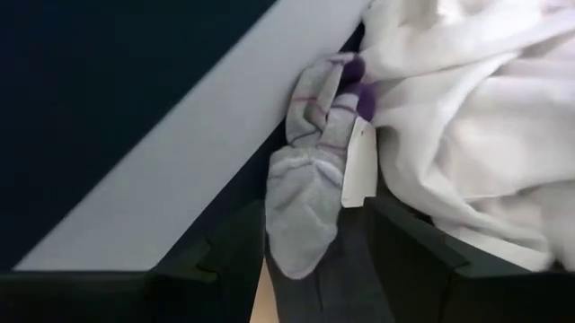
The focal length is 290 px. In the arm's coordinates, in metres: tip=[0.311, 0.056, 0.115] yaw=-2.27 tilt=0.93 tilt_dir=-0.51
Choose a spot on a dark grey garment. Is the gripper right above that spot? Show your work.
Dark grey garment: at (336, 296)
Where the gripper would land: (339, 264)
Error right in the picture ~ -0.004 m
Error up in the picture ~ -0.017 m
Picture right, in the arm's axes = (cos(yaw), sin(yaw)) = (cos(-2.27), sin(-2.27)) = (-0.644, -0.765)
Picture up, in the arm's axes = (-sin(yaw), cos(yaw)) = (0.765, -0.644)
Move = error right * picture right + error up * picture up = -0.004 * (-0.644, -0.765) + (-0.017) * (0.765, -0.644) = (-0.010, 0.014) m
Target = tip + move = (0.311, 0.056) + (-0.010, 0.014) = (0.301, 0.070) m
Length of the move = sqrt((-0.010)**2 + 0.014**2) = 0.017 m
Lined up (within 0.02 m)? 0.017 < 0.02, so yes
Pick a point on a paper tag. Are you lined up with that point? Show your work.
Paper tag: at (360, 175)
Where the gripper would land: (339, 264)
Error right in the picture ~ 0.019 m
Error up in the picture ~ 0.041 m
Picture right, in the arm's axes = (cos(yaw), sin(yaw)) = (cos(-2.27), sin(-2.27)) = (-0.644, -0.765)
Picture up, in the arm's axes = (-sin(yaw), cos(yaw)) = (0.765, -0.644)
Move = error right * picture right + error up * picture up = 0.019 * (-0.644, -0.765) + 0.041 * (0.765, -0.644) = (0.019, -0.041) m
Target = tip + move = (0.311, 0.056) + (0.019, -0.041) = (0.330, 0.015) m
Length of the move = sqrt(0.019**2 + (-0.041)**2) = 0.045 m
Lined up (within 0.02 m)? 0.045 >= 0.02, so no
